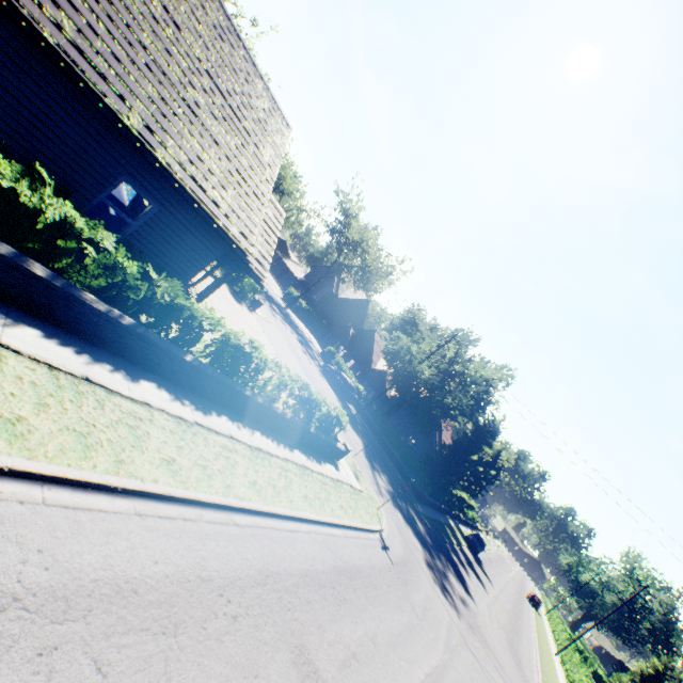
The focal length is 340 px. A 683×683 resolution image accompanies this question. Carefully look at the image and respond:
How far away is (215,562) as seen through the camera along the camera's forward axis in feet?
19.8

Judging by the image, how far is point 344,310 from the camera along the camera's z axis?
61094 millimetres

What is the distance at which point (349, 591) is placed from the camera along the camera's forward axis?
9.26 m

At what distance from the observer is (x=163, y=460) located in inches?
257

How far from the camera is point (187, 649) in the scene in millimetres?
4609

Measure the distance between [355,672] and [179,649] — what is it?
183 inches

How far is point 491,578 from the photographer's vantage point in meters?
34.9

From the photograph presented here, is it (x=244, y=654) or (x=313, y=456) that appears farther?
(x=313, y=456)

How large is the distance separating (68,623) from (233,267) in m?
9.72

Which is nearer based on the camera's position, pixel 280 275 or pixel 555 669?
pixel 555 669

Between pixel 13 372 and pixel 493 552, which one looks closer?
pixel 13 372

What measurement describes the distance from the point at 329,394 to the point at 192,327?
20.0m

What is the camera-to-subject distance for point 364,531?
526 inches

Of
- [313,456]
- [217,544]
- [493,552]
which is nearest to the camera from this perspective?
[217,544]

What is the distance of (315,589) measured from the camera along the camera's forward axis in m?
8.01

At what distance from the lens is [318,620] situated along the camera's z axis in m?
7.34

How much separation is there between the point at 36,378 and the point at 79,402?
705 millimetres

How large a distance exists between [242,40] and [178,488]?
1395 centimetres

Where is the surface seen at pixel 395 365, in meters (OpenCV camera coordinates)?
(5.49, 2.45, 34.78)

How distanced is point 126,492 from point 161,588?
5.02ft

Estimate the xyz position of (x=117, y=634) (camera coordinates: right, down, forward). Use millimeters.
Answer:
(-2655, 3478, 4055)

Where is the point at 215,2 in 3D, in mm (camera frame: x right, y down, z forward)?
(-3894, -10433, 10516)

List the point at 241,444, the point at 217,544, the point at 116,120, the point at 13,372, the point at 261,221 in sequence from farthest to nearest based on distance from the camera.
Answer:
the point at 261,221
the point at 241,444
the point at 116,120
the point at 217,544
the point at 13,372
